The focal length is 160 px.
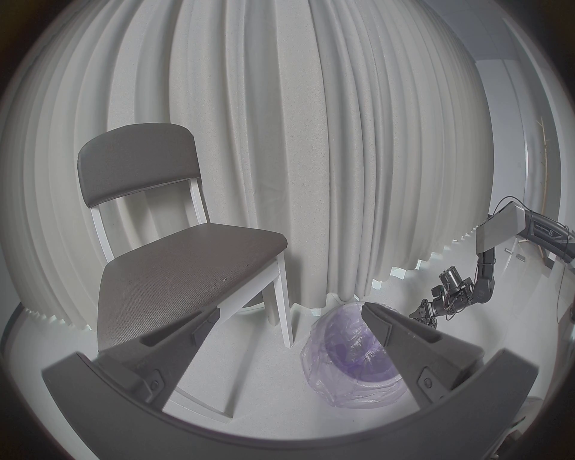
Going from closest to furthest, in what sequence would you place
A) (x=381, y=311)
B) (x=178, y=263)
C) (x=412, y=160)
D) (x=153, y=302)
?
1. (x=381, y=311)
2. (x=153, y=302)
3. (x=178, y=263)
4. (x=412, y=160)

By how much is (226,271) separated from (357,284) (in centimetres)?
60.1

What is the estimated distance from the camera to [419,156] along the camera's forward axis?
1.866 ft

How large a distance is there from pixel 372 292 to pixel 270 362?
58.9cm

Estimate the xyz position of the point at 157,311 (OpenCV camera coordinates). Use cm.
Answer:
(-15.7, 9.8, 14.1)

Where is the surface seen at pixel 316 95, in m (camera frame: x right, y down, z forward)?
(0.088, -0.402, 0.367)

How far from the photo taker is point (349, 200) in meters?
0.513

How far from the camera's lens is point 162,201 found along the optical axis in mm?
444

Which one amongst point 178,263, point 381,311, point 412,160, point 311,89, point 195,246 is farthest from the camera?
point 412,160

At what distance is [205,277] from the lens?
0.207m

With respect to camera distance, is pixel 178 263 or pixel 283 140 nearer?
pixel 178 263

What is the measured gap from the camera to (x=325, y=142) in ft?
1.357

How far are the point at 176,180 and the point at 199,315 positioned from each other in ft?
1.744

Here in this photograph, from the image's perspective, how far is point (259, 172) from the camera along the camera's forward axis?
395 millimetres

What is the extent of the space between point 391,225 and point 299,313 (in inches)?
22.87

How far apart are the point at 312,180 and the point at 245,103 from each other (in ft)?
0.952

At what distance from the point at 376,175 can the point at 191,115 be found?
2.198ft

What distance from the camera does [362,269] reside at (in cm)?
59.1

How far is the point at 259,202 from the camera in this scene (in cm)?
41.1

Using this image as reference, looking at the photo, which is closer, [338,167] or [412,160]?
[338,167]

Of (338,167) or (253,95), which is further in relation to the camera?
(338,167)

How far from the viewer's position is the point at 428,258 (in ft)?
2.641

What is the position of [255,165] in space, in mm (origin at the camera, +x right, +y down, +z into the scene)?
(-80, -168, 380)
